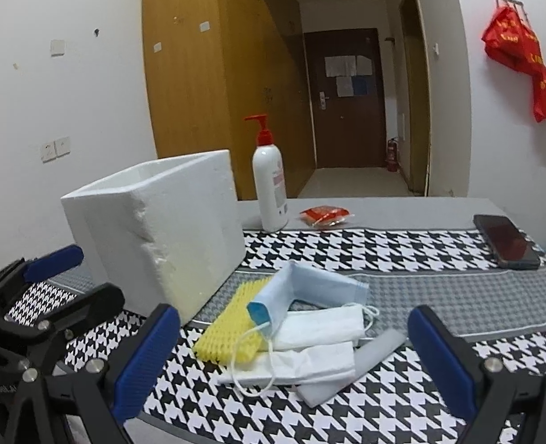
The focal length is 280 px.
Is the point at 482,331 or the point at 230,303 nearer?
the point at 482,331

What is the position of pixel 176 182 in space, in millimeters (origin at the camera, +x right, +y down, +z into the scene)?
(-98, -40, 264)

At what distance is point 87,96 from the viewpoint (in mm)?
1093

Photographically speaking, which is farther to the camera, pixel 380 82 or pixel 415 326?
pixel 380 82

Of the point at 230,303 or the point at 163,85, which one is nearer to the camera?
the point at 230,303

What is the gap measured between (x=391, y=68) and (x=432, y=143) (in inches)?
81.56

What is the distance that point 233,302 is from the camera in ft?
0.977

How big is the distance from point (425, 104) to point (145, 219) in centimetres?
278.4

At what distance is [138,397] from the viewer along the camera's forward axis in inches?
2.68

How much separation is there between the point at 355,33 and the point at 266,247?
385.8 cm

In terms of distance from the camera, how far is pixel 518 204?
1.019 m

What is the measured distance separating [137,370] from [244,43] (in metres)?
1.927

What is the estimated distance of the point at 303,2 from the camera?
2974mm

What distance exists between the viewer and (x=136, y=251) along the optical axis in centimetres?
24.3

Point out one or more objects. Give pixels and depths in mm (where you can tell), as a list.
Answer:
- red packet [326, 216]: 449 mm
- dark phone [505, 240]: 303 mm
- white foam box [168, 231]: 256 mm
- houndstooth table cover [405, 397]: 164 mm
- pump bottle [269, 187]: 445 mm
- yellow foam mesh sleeve [228, 332]

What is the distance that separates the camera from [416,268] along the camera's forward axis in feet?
1.034

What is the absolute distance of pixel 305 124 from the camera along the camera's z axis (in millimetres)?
3384

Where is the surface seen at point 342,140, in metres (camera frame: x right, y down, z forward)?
(0.990, -1.179, 3.721)
